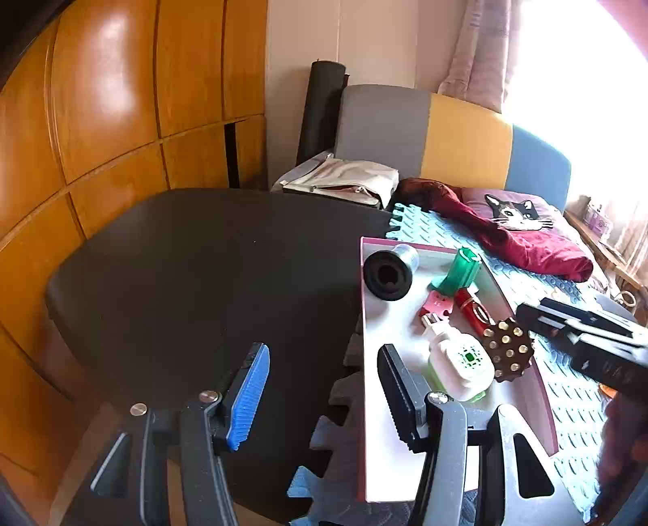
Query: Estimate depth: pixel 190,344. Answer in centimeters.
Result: ~24.5 cm
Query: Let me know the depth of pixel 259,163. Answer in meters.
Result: ~1.281 m
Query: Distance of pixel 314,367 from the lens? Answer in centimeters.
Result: ~23.2 cm
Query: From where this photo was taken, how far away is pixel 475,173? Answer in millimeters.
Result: ~808 mm
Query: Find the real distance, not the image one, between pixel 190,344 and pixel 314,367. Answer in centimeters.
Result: ~14.0 cm
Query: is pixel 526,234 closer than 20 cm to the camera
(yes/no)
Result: no
